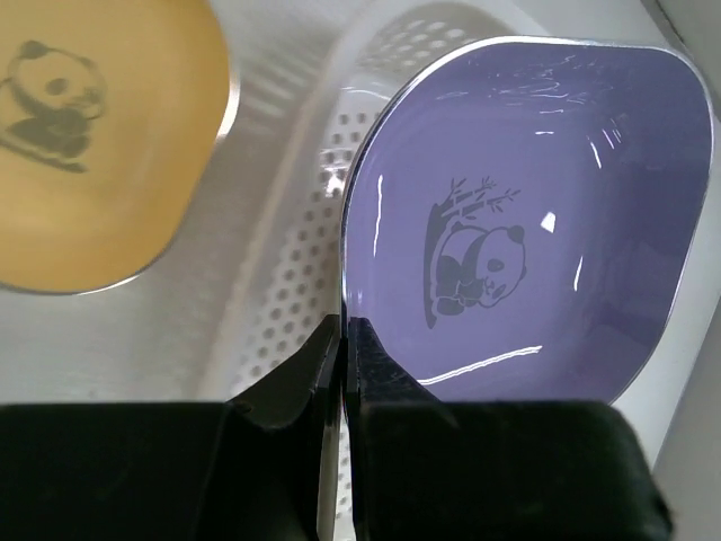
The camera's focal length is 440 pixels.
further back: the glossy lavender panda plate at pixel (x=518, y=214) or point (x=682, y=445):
point (x=682, y=445)
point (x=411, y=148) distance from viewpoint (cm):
13.2
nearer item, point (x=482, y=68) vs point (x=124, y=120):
point (x=482, y=68)
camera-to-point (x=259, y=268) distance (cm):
24.3
